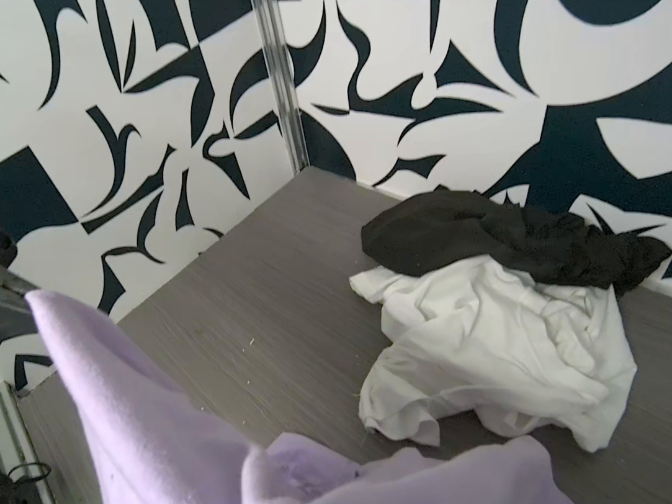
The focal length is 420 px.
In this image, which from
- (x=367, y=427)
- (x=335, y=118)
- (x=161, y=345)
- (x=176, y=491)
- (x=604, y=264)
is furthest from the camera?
(x=335, y=118)

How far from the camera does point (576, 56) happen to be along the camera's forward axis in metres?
0.556

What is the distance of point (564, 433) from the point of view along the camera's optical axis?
1.544ft

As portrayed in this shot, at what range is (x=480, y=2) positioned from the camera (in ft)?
1.935

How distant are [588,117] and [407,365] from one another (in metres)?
0.355

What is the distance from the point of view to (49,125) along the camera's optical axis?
23.26 inches

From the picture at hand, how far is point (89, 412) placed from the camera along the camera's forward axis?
121 millimetres

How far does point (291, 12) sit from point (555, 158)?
1.623 ft

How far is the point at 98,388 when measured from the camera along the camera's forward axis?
0.124 metres

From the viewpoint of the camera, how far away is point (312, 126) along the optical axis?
3.009 feet

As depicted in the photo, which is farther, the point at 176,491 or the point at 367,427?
the point at 367,427

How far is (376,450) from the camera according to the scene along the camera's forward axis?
47.6 centimetres

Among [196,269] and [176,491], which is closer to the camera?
[176,491]

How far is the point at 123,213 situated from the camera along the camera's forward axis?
717 mm

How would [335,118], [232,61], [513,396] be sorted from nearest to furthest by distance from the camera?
[513,396] → [232,61] → [335,118]

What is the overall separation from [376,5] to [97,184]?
1.682ft

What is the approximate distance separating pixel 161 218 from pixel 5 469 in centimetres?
46.5

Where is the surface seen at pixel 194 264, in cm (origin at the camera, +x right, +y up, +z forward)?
(-27.6, -2.4, 77.2)

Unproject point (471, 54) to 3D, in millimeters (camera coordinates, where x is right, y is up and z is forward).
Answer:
(173, 242, 630)

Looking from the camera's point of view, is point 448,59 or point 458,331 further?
point 448,59

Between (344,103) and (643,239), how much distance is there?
0.498 m

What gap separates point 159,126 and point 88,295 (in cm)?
31.8

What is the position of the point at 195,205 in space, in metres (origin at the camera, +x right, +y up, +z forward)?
(-0.291, 0.087, 0.829)
